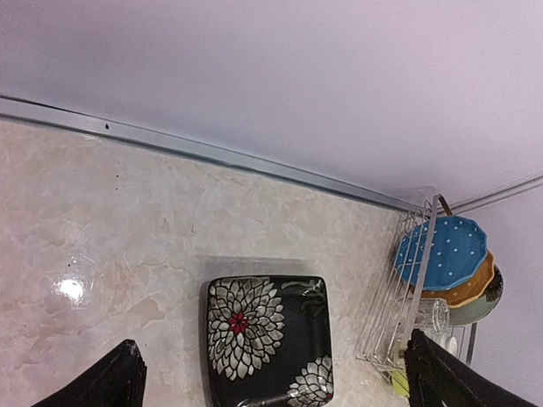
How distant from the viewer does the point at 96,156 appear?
0.316m

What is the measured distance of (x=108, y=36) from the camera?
0.234m

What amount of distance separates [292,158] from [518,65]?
367 millimetres

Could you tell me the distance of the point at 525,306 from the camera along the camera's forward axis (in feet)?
1.976

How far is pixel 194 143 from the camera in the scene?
1.374ft

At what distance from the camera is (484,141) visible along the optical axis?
453mm

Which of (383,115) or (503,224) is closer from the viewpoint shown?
(383,115)

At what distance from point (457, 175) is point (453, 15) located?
0.456 m

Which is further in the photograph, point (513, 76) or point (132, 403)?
point (513, 76)

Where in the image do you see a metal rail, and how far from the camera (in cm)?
(208, 153), 42.5 cm

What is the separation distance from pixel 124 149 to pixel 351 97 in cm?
28.2

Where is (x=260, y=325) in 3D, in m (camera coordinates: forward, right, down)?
(0.373, -0.014, 0.155)

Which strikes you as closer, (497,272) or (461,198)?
(497,272)

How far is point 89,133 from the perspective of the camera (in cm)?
32.9

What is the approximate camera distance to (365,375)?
0.474m

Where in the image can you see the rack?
[400, 310]

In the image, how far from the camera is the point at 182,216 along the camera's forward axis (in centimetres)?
36.5

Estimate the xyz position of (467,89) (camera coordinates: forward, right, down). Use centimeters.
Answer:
(32.5, 25.1, -14.7)

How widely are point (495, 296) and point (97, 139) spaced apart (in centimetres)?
74.2
